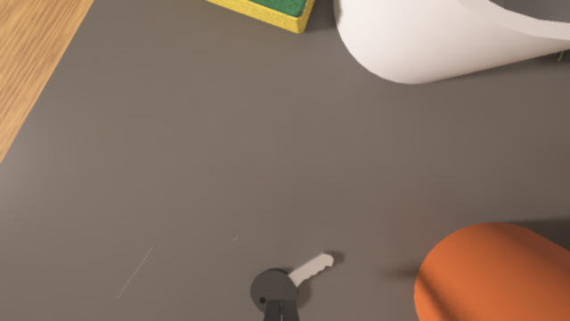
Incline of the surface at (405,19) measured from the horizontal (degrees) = 90
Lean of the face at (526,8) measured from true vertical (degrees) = 0
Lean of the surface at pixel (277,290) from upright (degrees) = 90
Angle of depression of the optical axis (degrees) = 81
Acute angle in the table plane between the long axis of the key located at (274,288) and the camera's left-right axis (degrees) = 34
